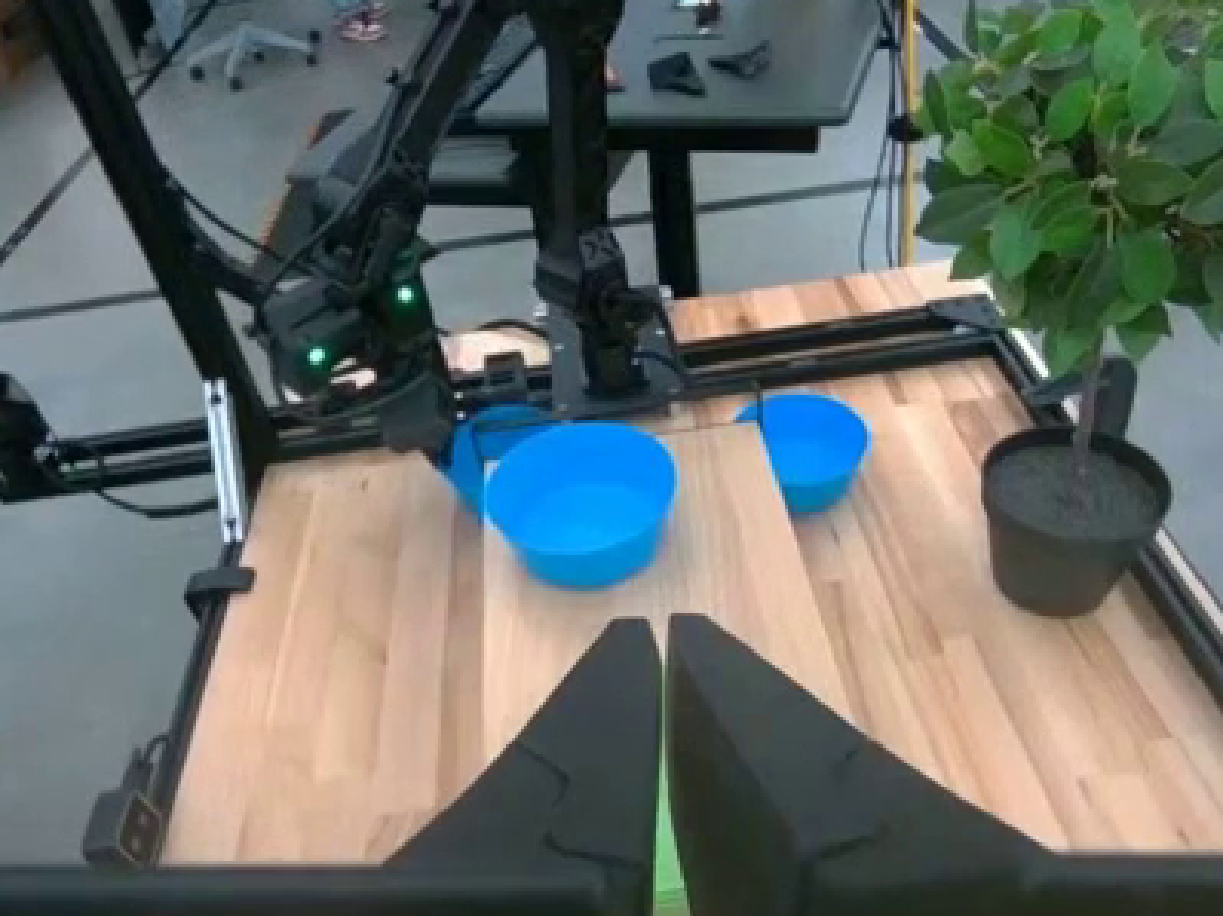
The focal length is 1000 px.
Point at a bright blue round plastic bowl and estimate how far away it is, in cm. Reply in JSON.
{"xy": [586, 482], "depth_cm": 64.5}
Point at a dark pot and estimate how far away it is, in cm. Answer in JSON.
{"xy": [1062, 559], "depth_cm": 66.8}
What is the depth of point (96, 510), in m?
2.33
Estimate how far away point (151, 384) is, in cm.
267.5
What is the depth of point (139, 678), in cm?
192.2
